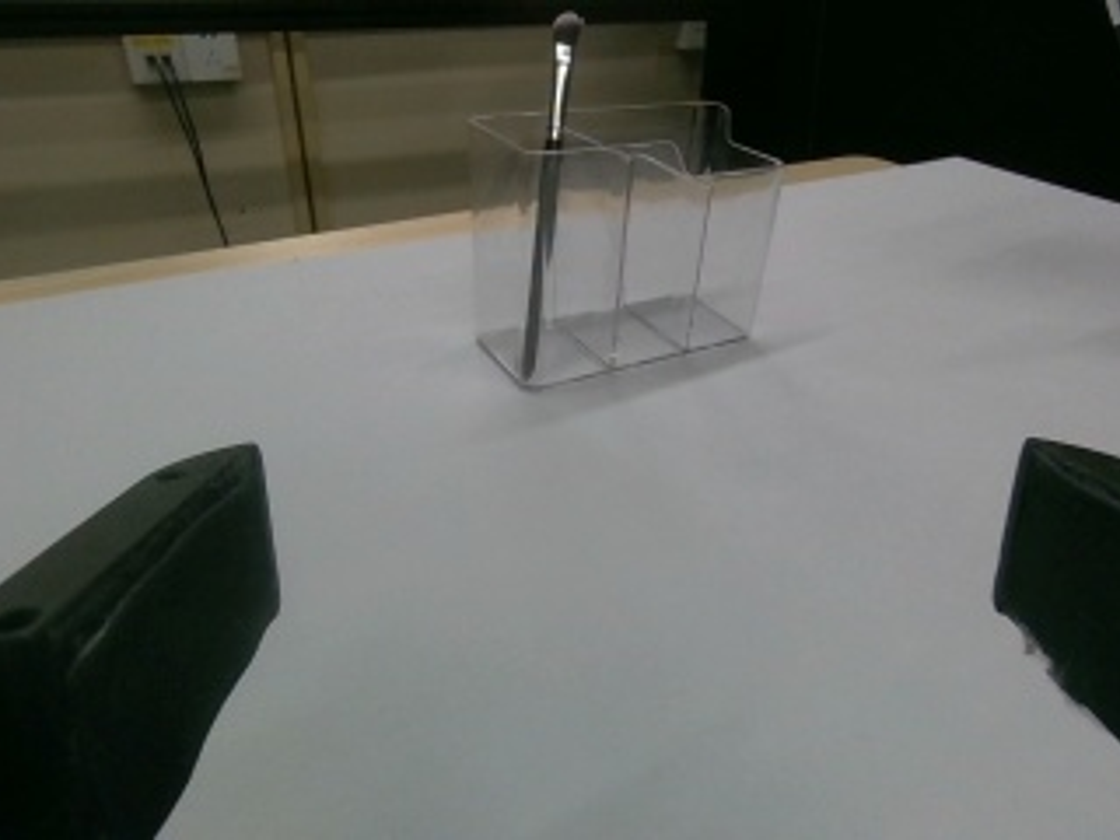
[request] Is the organizer at 649,260 less than 200 mm in width?
[reply] Yes
[request] where is the organizer at 649,260 relative to the makeup brush at 547,218 in camera left/right, up/down, forward/back terms? In mm, please. Positive means left and down and forward.
[reply] (-42, 9, 33)
